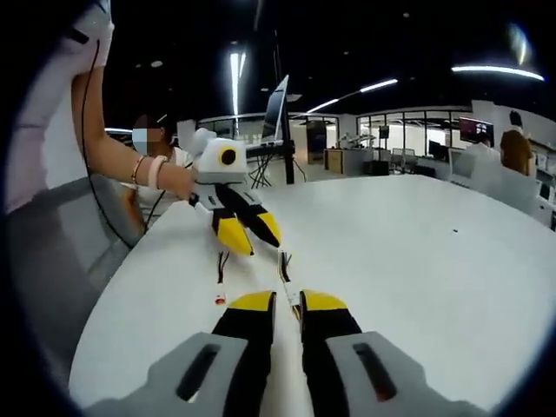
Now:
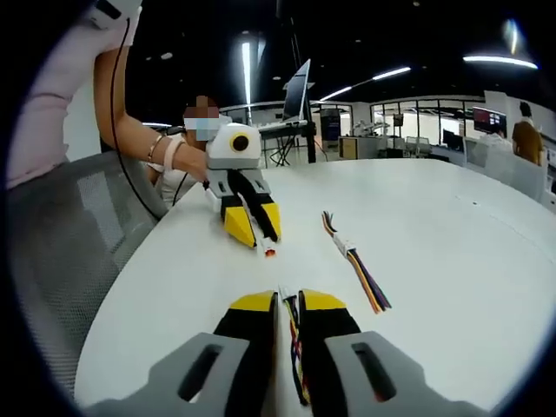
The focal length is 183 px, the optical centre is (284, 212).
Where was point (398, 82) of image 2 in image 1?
[385, 94]
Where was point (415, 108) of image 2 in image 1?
[402, 119]
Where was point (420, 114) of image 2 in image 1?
[406, 125]
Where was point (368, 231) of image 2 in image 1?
[324, 276]
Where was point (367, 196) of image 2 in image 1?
[334, 228]
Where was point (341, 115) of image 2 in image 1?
[328, 127]
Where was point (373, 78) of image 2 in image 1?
[360, 90]
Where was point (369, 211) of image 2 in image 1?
[332, 249]
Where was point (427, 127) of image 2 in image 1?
[413, 138]
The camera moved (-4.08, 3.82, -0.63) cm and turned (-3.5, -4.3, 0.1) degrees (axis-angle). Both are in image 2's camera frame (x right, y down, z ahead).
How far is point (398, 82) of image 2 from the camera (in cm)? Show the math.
Same point in image 1: (385, 94)
Lens distortion: too large to triangulate
Estimated depth ~ 354.1 cm
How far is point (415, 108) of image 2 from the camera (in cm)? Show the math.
Same point in image 1: (402, 119)
Lens distortion: too large to triangulate
Estimated depth ~ 399.3 cm
